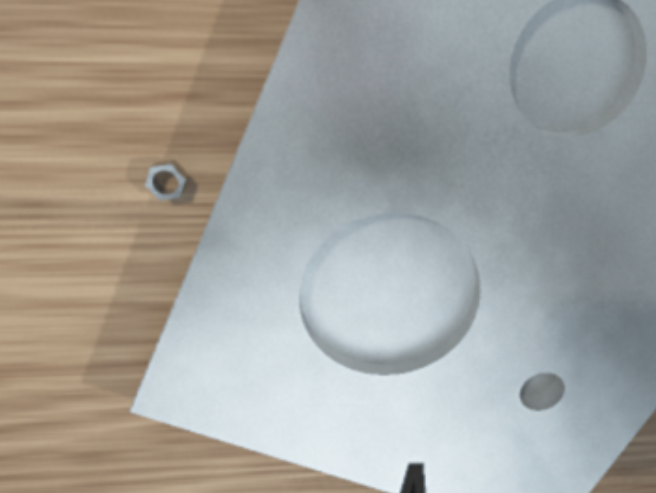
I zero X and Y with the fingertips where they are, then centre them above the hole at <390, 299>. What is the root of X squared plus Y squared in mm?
30 millimeters
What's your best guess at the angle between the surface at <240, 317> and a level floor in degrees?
0 degrees
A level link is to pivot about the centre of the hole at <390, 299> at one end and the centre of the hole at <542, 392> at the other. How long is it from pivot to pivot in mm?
62 millimeters
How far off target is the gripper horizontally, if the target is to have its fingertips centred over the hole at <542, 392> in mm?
47 millimeters
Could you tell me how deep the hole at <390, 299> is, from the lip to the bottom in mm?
6 millimeters
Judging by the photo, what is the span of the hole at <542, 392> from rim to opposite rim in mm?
15 millimeters
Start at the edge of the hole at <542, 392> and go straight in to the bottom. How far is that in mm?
8 millimeters
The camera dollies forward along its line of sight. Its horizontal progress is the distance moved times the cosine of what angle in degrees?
67 degrees
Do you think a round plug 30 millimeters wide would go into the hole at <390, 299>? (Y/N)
Y
